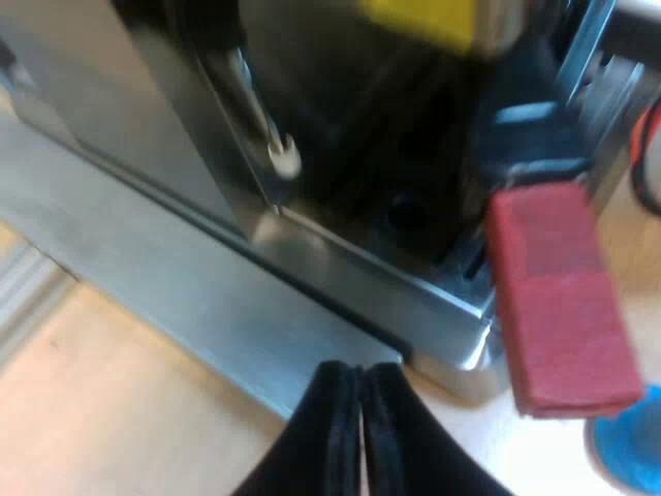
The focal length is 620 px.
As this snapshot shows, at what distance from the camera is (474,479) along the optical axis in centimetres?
7.6

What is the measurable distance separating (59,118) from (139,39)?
0.516 ft

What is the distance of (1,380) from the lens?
0.345 meters

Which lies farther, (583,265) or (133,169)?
(133,169)

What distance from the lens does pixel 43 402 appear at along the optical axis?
13.25 inches

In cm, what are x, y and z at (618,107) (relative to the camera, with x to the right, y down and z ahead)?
(13.9, -7.7, 31.4)

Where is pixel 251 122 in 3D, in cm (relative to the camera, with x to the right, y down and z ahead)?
(-3.7, -6.0, 26.4)

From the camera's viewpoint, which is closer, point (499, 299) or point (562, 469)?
point (499, 299)

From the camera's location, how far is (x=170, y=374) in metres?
0.335

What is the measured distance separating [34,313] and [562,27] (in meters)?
0.302

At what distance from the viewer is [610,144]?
1.007 feet

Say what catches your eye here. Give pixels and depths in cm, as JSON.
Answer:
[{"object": "espresso machine", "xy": [341, 125], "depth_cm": 32.9}, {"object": "blue tamper", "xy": [631, 455], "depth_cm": 27.8}, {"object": "metal drip tray", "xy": [206, 300], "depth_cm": 29.5}, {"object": "steam wand", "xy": [277, 149], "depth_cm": 28.2}, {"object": "yellow label", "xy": [423, 21], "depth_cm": 12.5}]

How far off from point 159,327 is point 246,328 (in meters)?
0.041

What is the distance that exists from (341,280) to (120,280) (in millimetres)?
108

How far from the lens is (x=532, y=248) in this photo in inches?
5.19

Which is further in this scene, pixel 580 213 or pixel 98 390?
pixel 98 390

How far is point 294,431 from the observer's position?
90mm

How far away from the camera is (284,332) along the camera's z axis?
283 mm
